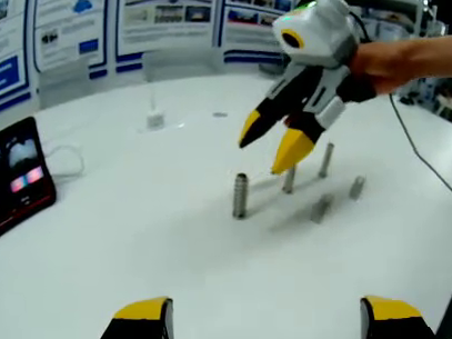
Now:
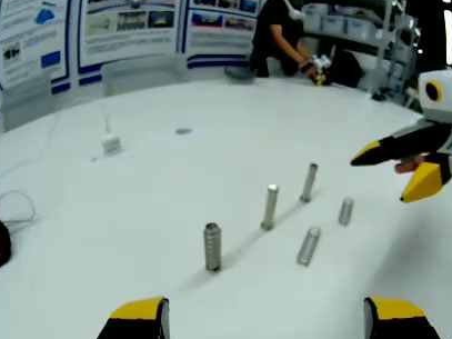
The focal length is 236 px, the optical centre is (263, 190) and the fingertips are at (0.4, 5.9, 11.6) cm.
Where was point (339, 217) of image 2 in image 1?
[350, 192]
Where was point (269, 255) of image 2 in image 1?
[287, 211]
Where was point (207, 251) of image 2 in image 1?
[235, 197]
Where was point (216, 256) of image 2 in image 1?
[242, 204]
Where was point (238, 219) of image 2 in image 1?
[263, 183]
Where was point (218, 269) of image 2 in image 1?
[243, 216]
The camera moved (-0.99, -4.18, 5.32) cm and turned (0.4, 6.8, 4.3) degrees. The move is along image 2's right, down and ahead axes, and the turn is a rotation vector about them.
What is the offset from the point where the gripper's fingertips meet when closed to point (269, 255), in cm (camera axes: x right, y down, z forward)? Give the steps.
Match in image 1: (287, 211)
Lens distortion: small
With the camera's turn undone = (287, 211) rotated by (-0.4, -6.8, -4.3) degrees = (261, 212)
Parallax in y = 212 - 255 = -43 px
Pixels from centre = 212 - 190 = 22 px
Depth = (focal length * move down - pixels from centre * move ahead) / parallax = (236 * (-4.18) - 22 * 5.32) / (-43) = (-986.48 - 117.04) / (-43) = -1103.52 / (-43) = 25.7 cm
Right of the camera: about 0.7 cm
Down from the camera: about 7.2 cm
Offset = (right, down, depth) - fingertips = (0.7, 7.2, 25.7) - (0.4, 5.9, 11.6) = (0.3, 1.3, 14.1) cm
Between the fingers? no
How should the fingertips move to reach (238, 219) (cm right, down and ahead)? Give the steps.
Match in image 1: (263, 183)
Lens distortion: small
With the camera's turn undone = (263, 183) rotated by (-0.4, -6.8, -4.3) degrees = (234, 186)
Parallax in y = 186 - 219 = -33 px
Pixels from centre = 186 - 190 = -4 px
Depth = (focal length * move down - pixels from centre * move ahead) / parallax = (236 * (-4.18) - (-4) * 5.32) / (-33) = (-986.48 - (-21.28)) / (-33) = -965.2 / (-33) = 29.2 cm
Right of the camera = (x - centre x) * depth / focal length = (238 - 263) * 29.2 / 236 = -3.1 cm
Down from the camera = (y - centre y) * depth / focal length = (219 - 190) * 29.2 / 236 = 3.6 cm
Offset = (right, down, depth) - fingertips = (-3.1, 3.6, 29.2) - (0.4, 5.9, 11.6) = (-3.5, -2.3, 17.6) cm
Between the fingers? no
